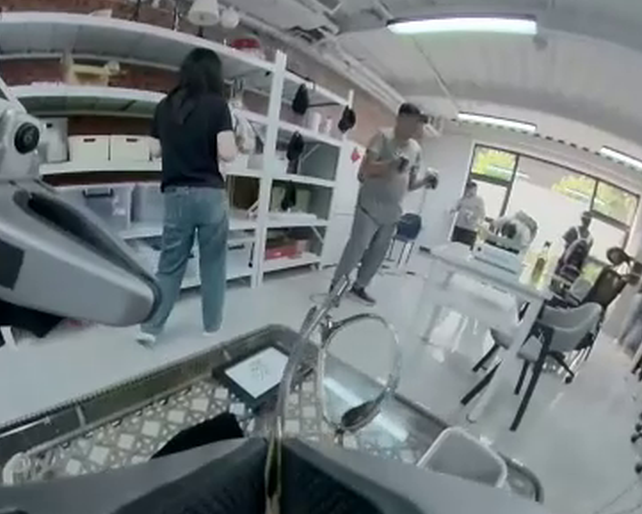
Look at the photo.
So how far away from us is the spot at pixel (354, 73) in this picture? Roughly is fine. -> 3.3 m.
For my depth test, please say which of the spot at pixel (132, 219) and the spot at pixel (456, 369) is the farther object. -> The spot at pixel (456, 369).
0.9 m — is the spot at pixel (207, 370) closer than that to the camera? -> Yep.
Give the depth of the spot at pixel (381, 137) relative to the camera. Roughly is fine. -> 2.0 m.
